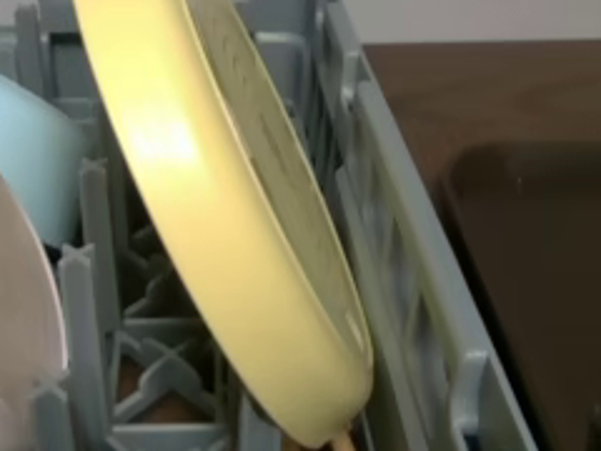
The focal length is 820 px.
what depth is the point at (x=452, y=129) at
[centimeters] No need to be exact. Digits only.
51
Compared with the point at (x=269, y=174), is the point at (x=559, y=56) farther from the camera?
Yep
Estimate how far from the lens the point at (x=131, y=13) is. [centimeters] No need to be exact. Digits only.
18
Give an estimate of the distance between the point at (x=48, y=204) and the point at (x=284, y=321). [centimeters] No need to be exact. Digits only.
15
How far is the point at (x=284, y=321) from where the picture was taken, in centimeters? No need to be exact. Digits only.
19
